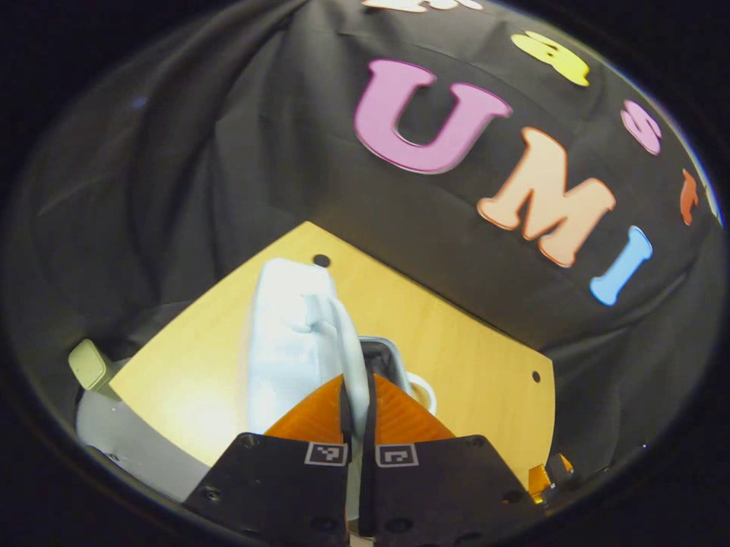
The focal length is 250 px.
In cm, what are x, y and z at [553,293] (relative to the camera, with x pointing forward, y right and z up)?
(54.7, 54.7, -6.3)

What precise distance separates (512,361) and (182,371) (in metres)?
0.87

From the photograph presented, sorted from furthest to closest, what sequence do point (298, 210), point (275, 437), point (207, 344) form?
point (298, 210)
point (207, 344)
point (275, 437)

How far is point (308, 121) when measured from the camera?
1.707 ft

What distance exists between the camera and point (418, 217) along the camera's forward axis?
0.60 meters

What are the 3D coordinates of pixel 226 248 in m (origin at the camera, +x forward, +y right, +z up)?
(0.905, -0.582, 0.124)

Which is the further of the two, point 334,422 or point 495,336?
point 495,336

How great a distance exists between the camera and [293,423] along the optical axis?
83 millimetres

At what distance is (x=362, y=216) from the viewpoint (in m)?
0.67

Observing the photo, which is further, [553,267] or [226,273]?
[226,273]

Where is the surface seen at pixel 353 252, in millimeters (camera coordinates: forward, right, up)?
(751, -37, 74)

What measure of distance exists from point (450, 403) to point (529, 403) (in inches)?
12.71

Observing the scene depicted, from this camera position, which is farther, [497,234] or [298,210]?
[298,210]

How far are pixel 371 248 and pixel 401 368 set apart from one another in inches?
16.64

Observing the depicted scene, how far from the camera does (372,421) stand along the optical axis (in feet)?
0.28

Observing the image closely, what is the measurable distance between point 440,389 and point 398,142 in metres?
0.65

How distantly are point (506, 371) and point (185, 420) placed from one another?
31.77 inches

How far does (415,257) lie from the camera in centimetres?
68.0

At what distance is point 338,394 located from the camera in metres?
0.11

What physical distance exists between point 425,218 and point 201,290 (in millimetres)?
996

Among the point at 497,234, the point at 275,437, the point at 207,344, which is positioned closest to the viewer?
the point at 275,437

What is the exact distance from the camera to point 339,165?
58.3 centimetres

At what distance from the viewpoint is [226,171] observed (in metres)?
0.67
